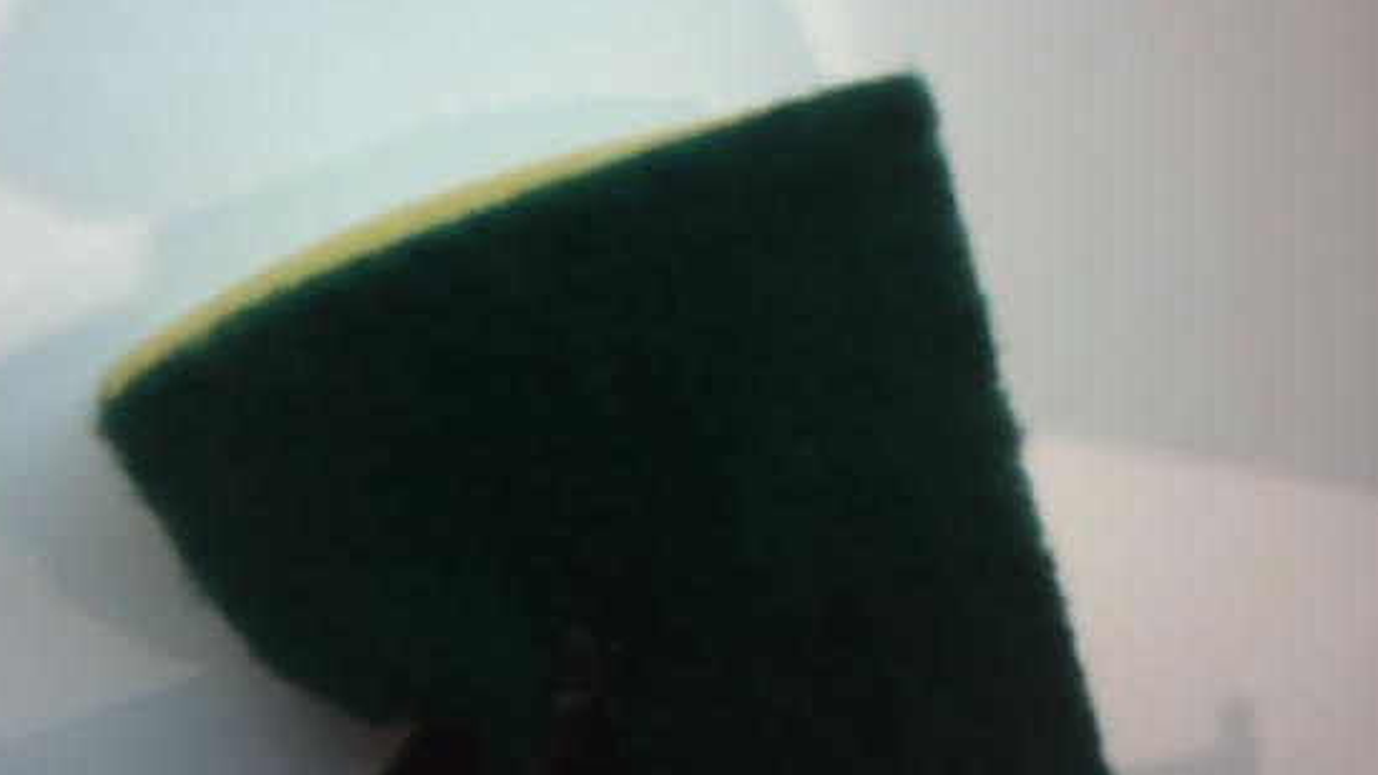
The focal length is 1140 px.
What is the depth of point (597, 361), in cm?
8.1
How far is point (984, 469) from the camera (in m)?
0.095
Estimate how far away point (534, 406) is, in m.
0.079
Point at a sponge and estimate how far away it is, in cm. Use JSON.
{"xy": [652, 398], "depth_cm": 8.2}
